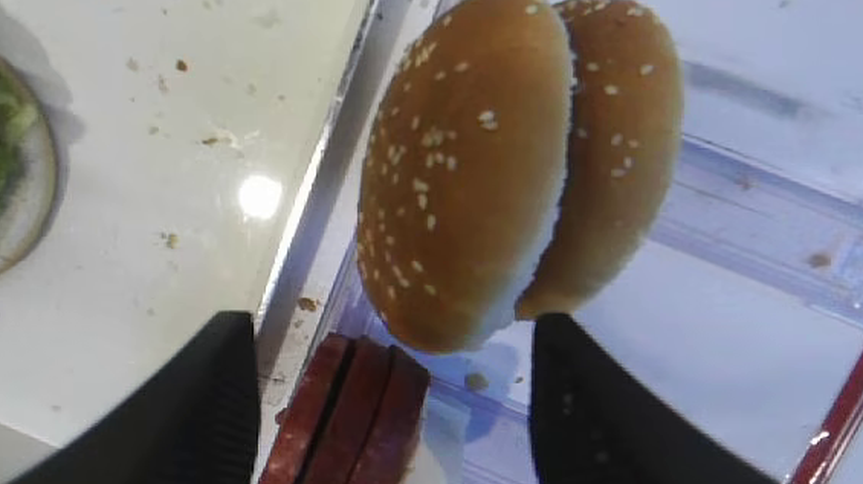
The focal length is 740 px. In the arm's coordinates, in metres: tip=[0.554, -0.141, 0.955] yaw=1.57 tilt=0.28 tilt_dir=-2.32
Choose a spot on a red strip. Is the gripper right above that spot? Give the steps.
Red strip: at (851, 408)
Spot straight below the gripper: (424, 300)
Gap right in the picture ≈ 0.126 m
Gap up in the picture ≈ -0.071 m
Picture right, in the arm's axes = (cos(yaw), sin(yaw)) = (cos(1.57), sin(1.57)) = (0.001, 1.000)
Picture up, in the arm's axes = (-sin(yaw), cos(yaw)) = (-1.000, 0.001)
Move = gap right · picture right + gap up · picture up = 0.126 · (0.001, 1.000) + (-0.071) · (-1.000, 0.001) = (0.071, 0.126) m
Target = tip + move = (0.554, -0.141) + (0.071, 0.126) = (0.625, -0.015) m
Distance to move = √(0.071² + 0.126²) = 0.145 m
Lined up (within 0.02 m)? 0.145 ≥ 0.02, so no
